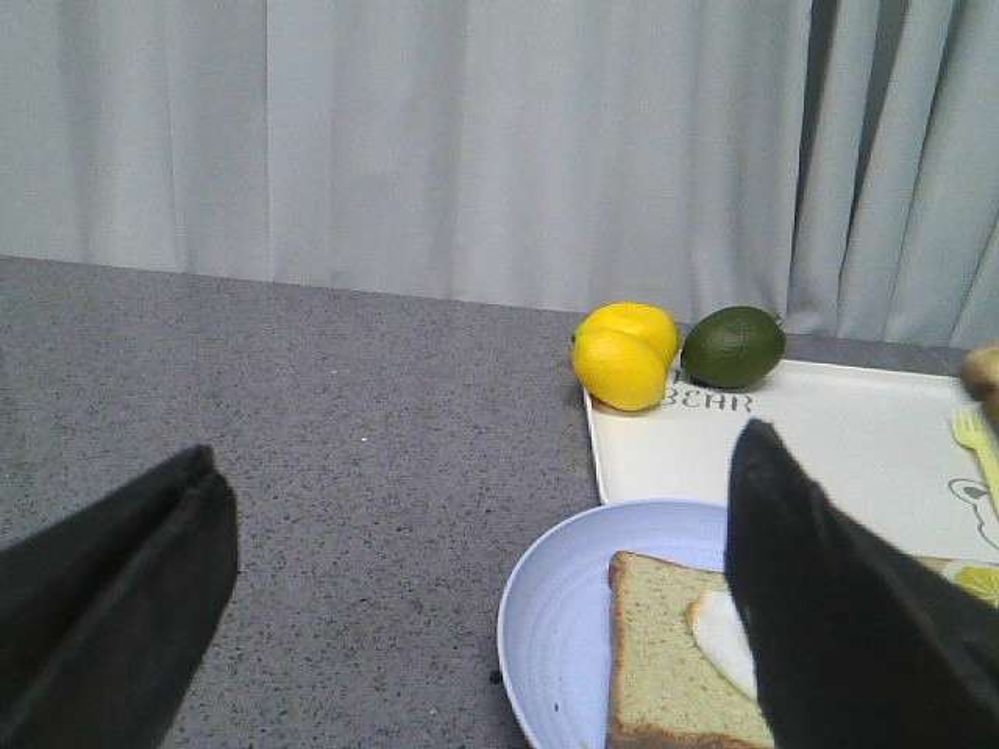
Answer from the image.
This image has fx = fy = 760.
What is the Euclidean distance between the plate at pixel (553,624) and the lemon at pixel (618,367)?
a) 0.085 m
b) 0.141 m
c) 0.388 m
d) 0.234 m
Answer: d
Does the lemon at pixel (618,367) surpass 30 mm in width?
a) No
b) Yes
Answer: b
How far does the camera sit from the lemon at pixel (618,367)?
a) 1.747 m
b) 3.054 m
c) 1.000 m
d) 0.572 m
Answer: d
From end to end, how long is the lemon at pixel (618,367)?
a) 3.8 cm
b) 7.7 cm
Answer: b
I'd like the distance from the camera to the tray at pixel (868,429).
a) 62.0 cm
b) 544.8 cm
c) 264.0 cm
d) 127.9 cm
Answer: a
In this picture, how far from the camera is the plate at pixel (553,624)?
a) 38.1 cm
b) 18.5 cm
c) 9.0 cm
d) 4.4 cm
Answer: a
